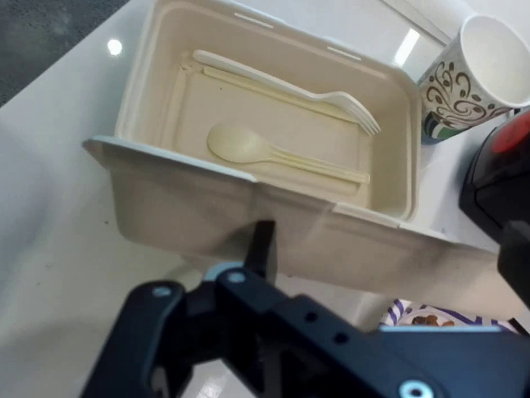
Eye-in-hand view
What would you say the width of the paper cup is? Round it. 0.10 m
Check which of the fork and the paper cup is farther from the camera. The fork
